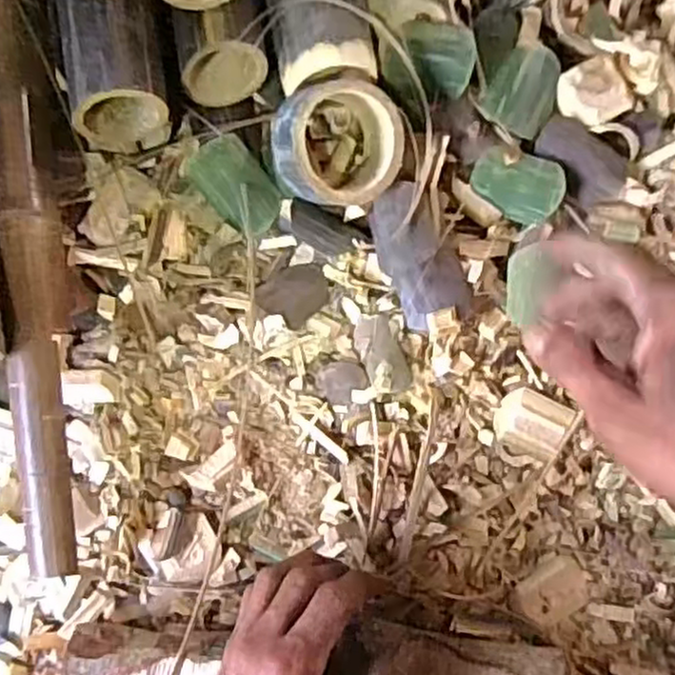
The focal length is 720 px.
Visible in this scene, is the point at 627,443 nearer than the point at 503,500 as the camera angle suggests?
Yes

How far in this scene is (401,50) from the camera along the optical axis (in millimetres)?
501

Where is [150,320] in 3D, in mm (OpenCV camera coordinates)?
(-130, -9, 502)

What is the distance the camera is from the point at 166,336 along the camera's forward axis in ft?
1.651

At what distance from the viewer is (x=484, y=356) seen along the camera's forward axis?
0.503 m

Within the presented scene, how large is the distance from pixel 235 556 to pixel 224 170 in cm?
25.8

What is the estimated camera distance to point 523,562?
0.476 meters

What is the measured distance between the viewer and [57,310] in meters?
0.463

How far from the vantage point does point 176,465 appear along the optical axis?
19.24 inches

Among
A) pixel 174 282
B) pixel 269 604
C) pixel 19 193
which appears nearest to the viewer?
pixel 269 604

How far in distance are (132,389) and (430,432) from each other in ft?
0.678

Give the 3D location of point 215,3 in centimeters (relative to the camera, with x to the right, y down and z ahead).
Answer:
(-7.4, -19.2, 46.9)

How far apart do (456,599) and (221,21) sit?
396 mm

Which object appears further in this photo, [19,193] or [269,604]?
[19,193]

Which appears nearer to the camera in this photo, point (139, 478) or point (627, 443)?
point (627, 443)

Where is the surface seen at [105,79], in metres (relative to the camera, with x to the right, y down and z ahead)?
(-0.132, -0.140, 0.431)

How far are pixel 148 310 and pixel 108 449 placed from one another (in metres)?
0.101

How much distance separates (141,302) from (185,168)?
0.323 feet

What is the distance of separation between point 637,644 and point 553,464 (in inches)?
5.23

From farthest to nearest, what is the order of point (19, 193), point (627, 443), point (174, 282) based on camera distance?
point (174, 282), point (19, 193), point (627, 443)

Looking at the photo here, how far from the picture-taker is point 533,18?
540 mm

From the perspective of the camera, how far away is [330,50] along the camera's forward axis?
1.597 feet

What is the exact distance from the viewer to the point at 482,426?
0.493m
